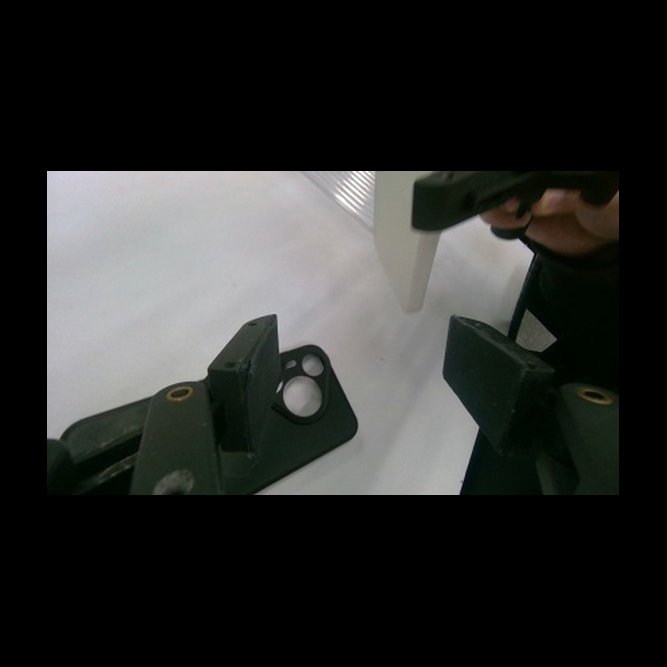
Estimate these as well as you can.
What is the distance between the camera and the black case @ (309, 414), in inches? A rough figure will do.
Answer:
~8 inches
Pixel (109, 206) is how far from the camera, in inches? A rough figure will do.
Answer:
~9 inches
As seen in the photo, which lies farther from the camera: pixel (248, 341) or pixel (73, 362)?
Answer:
pixel (73, 362)
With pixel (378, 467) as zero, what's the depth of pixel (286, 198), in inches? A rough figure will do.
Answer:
~3 inches
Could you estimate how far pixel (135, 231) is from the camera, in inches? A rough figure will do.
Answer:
~9 inches
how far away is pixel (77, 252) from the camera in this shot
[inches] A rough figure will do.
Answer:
~8 inches
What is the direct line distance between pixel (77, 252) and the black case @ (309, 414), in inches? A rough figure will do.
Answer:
~8 inches
